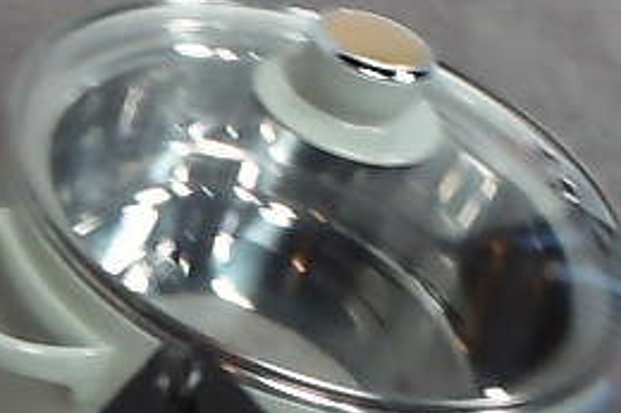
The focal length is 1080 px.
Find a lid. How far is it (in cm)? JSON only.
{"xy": [266, 204], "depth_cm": 51.0}
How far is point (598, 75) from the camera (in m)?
0.860
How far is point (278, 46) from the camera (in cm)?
49.0
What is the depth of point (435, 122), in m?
0.378
